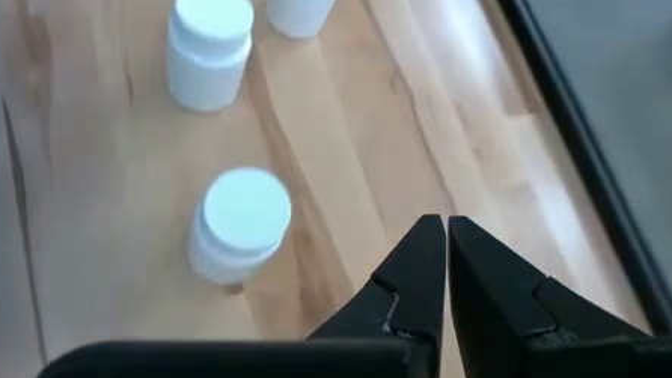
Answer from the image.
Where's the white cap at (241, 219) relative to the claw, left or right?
left
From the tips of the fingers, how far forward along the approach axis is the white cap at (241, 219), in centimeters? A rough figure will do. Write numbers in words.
eight centimetres
